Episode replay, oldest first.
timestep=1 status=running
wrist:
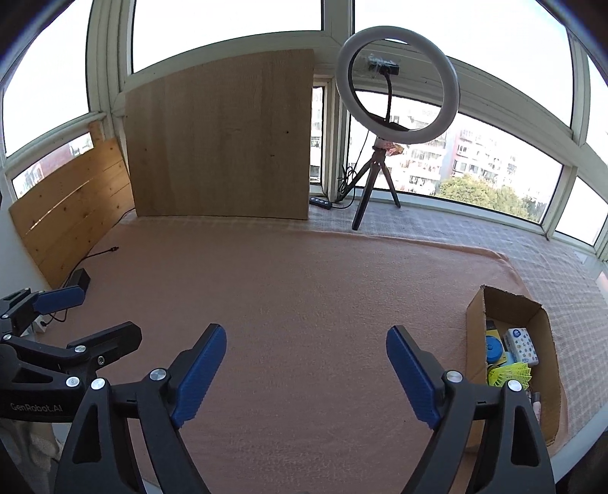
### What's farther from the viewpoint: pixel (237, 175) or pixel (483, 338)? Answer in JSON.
{"result": "pixel (237, 175)"}

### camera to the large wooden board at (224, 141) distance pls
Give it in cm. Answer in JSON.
{"result_cm": 47.3}

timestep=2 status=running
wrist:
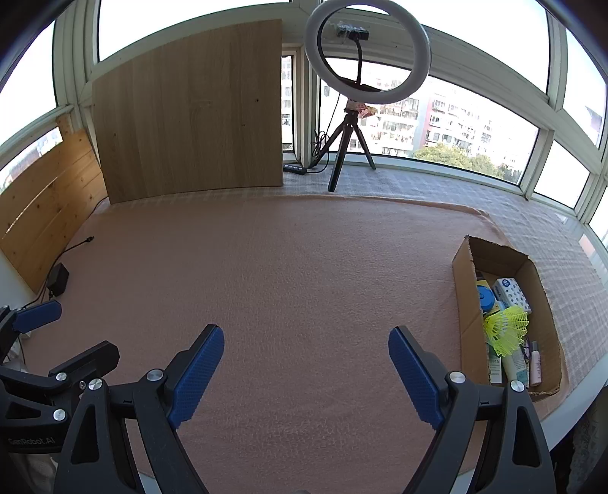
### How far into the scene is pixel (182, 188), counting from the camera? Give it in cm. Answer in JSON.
{"result_cm": 52.2}

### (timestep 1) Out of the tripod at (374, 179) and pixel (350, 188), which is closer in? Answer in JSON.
{"result": "tripod at (374, 179)"}

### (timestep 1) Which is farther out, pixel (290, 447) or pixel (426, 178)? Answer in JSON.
{"result": "pixel (426, 178)"}

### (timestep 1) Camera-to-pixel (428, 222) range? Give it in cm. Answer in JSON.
{"result_cm": 56.2}

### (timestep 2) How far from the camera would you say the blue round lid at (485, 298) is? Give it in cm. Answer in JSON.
{"result_cm": 26.6}

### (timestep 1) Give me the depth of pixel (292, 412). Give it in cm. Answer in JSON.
{"result_cm": 24.3}

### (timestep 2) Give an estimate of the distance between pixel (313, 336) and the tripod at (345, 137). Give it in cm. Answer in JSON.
{"result_cm": 42.5}

